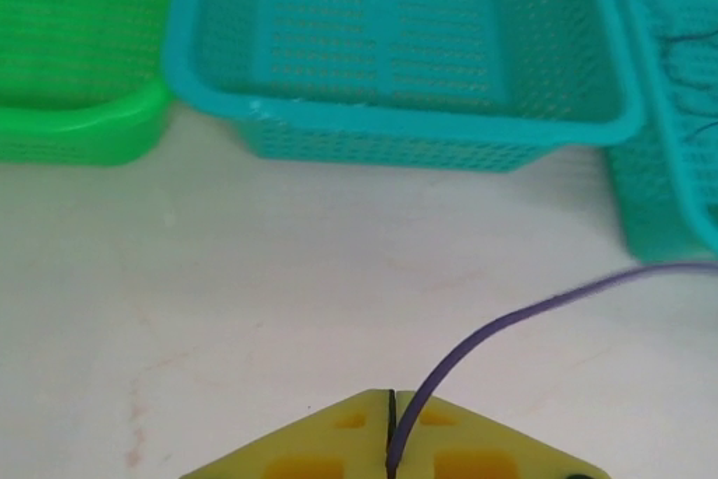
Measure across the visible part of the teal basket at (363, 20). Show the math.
Physical span ~ 26.0 cm
Edges: (170, 25), (620, 25)
Span in the image = 620 - 170 = 450 px
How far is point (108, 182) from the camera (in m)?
0.348
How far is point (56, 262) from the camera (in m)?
0.323
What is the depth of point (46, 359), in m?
0.300
